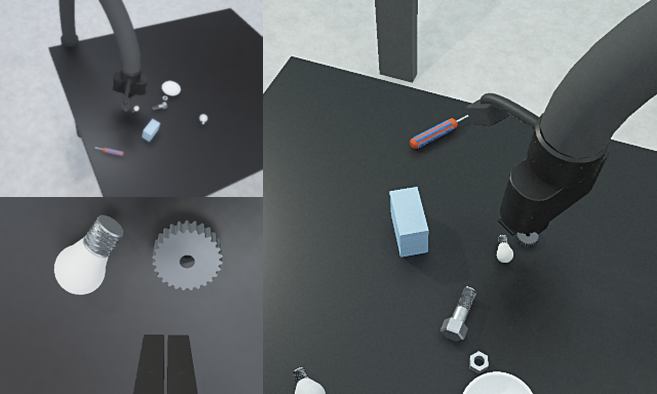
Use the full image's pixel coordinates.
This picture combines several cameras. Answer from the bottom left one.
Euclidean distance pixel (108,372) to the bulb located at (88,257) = 3.3 in
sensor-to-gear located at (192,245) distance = 6.1 in
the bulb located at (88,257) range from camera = 6.1 in
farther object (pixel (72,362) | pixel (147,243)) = Pixel (72,362)
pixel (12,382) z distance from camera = 9.0 in
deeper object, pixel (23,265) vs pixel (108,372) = Pixel (108,372)
